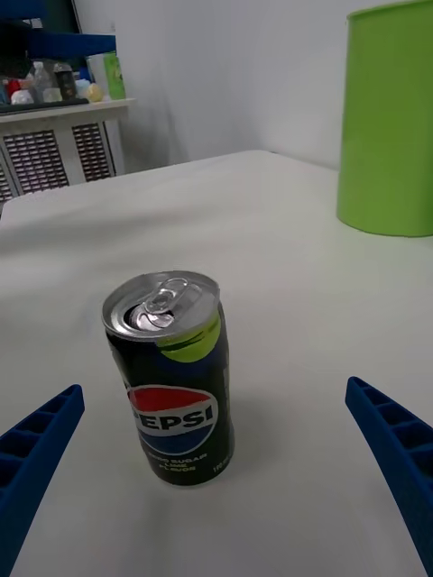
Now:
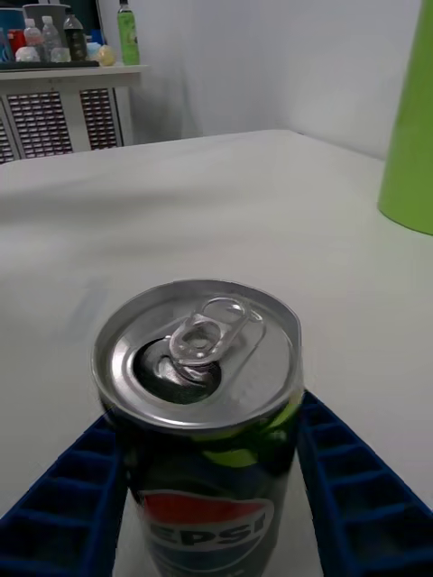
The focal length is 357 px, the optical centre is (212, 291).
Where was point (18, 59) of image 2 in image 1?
[13, 102]
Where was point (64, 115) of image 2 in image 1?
[58, 152]
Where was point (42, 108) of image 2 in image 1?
[37, 147]
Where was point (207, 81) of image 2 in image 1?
[188, 110]
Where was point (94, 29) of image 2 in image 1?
[81, 67]
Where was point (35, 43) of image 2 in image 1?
[28, 86]
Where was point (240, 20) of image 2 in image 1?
[213, 56]
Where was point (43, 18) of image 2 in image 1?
[35, 64]
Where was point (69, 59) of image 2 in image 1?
[60, 99]
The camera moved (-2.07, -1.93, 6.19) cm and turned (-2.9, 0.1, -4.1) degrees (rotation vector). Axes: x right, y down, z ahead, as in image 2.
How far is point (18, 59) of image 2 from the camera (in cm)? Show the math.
Match in image 1: (13, 102)
Lens distortion: small
Corrected for the turn = (13, 102) rotated by (2.9, -0.1, 4.1) degrees = (21, 64)
Parallax in y = 64 - 59 = 5 px, too small to triangulate
Depth by eye ≈ 133.1 cm
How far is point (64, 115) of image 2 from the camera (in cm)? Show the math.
Match in image 1: (58, 152)
Lens distortion: small
Corrected for the turn = (58, 152) rotated by (2.9, -0.1, 4.1) degrees = (65, 120)
Parallax in y = 120 - 115 = 5 px, too small to triangulate
Depth by eye ≈ 131.7 cm
